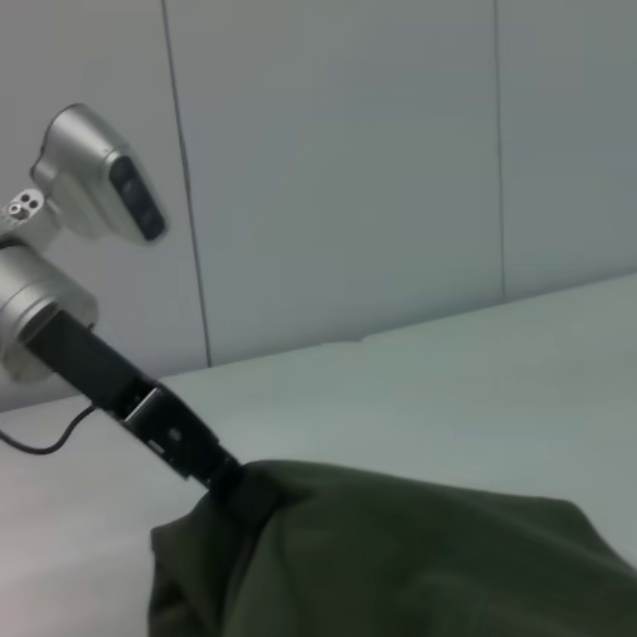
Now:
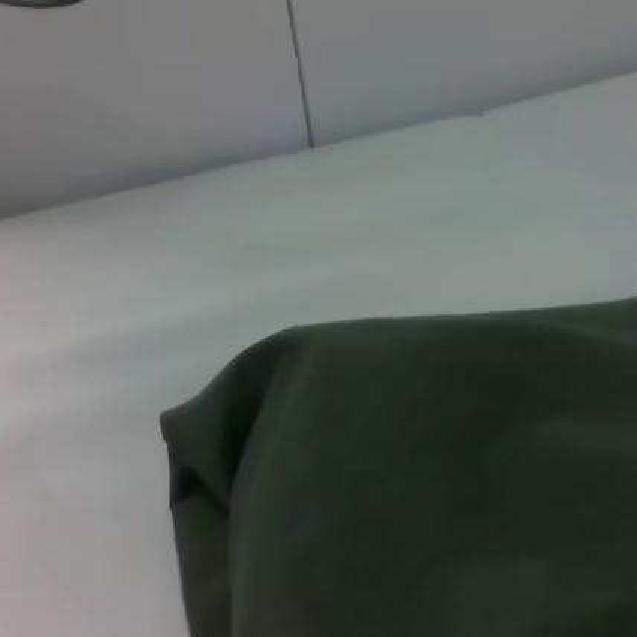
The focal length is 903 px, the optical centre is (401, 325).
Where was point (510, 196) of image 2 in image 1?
[383, 416]
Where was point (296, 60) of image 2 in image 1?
[199, 293]
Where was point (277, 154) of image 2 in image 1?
[177, 373]
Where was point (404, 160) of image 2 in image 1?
[292, 381]
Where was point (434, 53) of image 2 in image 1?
[320, 287]
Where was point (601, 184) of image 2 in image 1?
[459, 407]
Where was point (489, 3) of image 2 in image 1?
[367, 248]
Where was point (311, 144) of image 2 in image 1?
[210, 364]
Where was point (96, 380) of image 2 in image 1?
[12, 589]
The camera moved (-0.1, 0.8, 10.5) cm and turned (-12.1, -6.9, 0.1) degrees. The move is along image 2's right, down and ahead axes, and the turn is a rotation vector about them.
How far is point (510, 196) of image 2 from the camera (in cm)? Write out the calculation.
In image 1: (383, 416)
Lens distortion: small
Corrected for the turn = (383, 416) rotated by (12.1, 6.9, -0.1) degrees = (492, 224)
Shift in y = 224 - 196 = 28 px
Pixels from centre = 224 - 325 = -101 px
Depth = (focal length * move down - pixels from centre * move ahead) / shift = (903 * 0.8 - (-101) * 10.5) / 28 = (722.4 - (-1060.5)) / 28 = 1782.9 / 28 = 63.7 cm
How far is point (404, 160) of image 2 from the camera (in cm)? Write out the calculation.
In image 1: (292, 381)
Lens distortion: small
Corrected for the turn = (292, 381) rotated by (12.1, 6.9, -0.1) degrees = (401, 189)
Shift in y = 189 - 160 = 29 px
Pixels from centre = 189 - 325 = -136 px
Depth = (focal length * move down - pixels from centre * move ahead) / shift = (903 * 0.8 - (-136) * 10.5) / 29 = (722.4 - (-1428)) / 29 = 2150.4 / 29 = 74.2 cm
